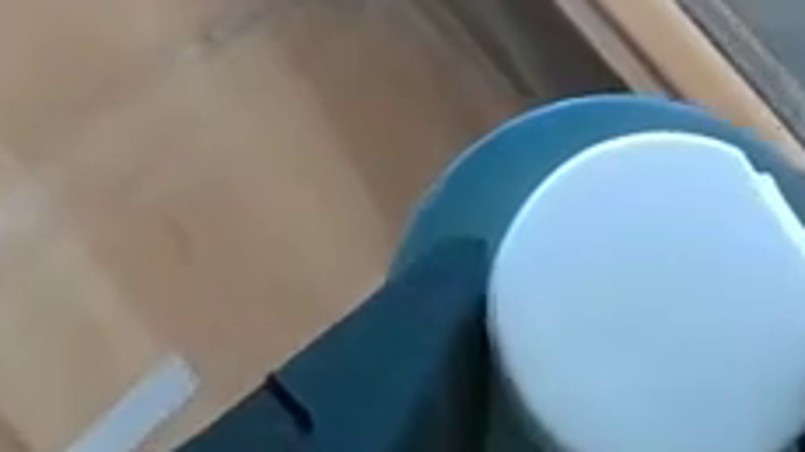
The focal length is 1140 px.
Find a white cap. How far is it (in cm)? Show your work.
Location: (663, 299)
Edge pixels: (522, 412), (799, 222)
Span in pixels = √((799 − 522)² + (412 − 222)²) = 336 px
Actual span ≈ 2.6 cm
Depth = focal length × actual span / span in pixels = 1140 × 2.6 / 336 = 8.8 cm
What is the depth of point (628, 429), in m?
0.087
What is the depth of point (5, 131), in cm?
23.3
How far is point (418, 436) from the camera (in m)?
0.073
